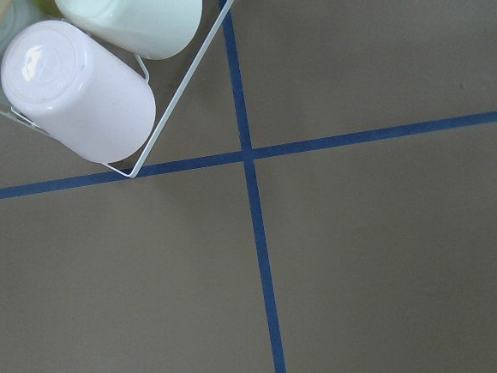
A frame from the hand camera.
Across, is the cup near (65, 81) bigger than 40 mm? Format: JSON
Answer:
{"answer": true}
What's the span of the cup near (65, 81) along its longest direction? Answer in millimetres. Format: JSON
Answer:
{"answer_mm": 100}
